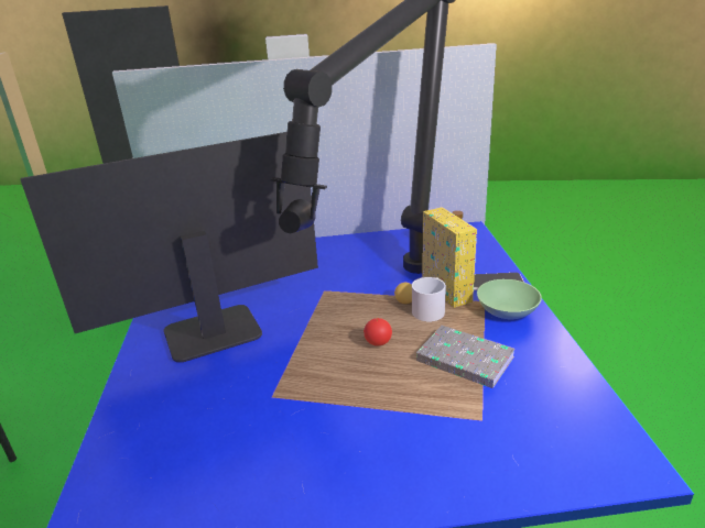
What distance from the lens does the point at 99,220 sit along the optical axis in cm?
117.9

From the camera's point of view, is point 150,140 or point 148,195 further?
point 150,140

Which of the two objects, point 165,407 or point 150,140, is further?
point 150,140

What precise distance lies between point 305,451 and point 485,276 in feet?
2.49

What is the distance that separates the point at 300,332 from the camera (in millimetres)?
1397

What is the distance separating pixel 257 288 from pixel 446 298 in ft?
1.74

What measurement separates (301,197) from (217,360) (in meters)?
0.43

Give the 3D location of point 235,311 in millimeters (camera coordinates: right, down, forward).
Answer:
(-307, 125, 1479)

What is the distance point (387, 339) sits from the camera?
4.286 ft

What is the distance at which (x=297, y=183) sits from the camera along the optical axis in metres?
1.16

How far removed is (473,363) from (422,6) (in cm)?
81.8

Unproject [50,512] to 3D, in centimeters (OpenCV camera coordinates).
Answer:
(-107.5, 88.3, 200.8)

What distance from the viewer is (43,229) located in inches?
44.84

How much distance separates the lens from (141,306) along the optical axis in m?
1.30

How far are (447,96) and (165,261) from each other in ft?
3.17

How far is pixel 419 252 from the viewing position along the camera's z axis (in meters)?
1.61

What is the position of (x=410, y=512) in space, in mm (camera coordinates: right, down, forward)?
(95, 410, 932)

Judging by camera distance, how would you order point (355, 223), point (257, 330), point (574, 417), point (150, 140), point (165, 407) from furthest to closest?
point (355, 223) > point (150, 140) > point (257, 330) > point (165, 407) > point (574, 417)

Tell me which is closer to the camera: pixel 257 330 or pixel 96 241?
pixel 96 241

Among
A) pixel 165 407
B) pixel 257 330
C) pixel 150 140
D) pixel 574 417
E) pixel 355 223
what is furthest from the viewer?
pixel 355 223

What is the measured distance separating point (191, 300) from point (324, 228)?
626 mm

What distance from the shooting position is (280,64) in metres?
1.60

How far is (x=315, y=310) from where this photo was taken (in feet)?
4.86
